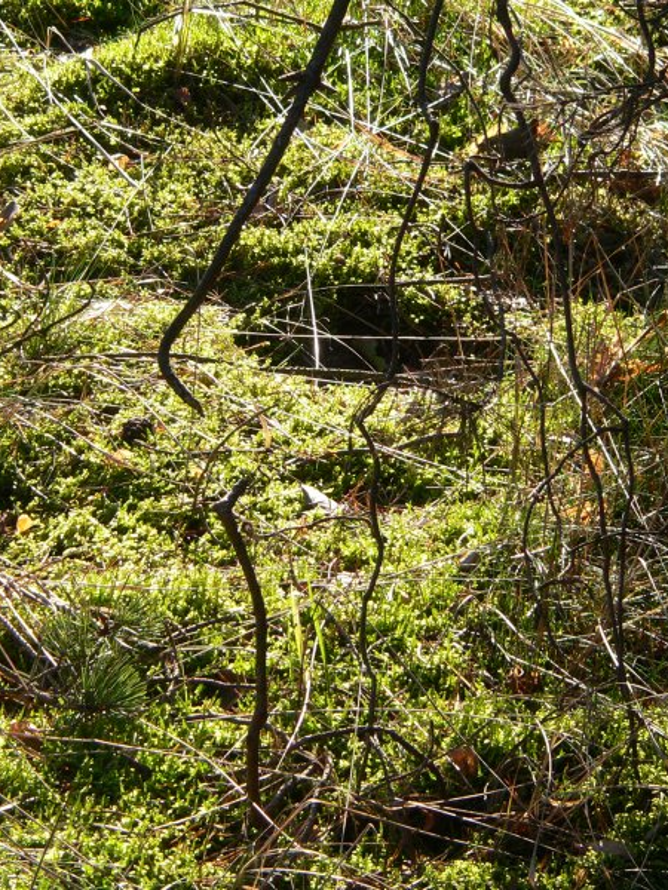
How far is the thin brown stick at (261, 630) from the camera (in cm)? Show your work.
Endpoints: (228, 490), (265, 822)
True size ≈ 29.6 cm
Size in pixels = sqrt((265 - 228)^2 + (822 - 490)^2) = 334 px
Focal length ≈ 3710 px
Distance from the camera = focal length * true size / size in pixels = 3710 * 29.6 / 334 = 328.8 cm
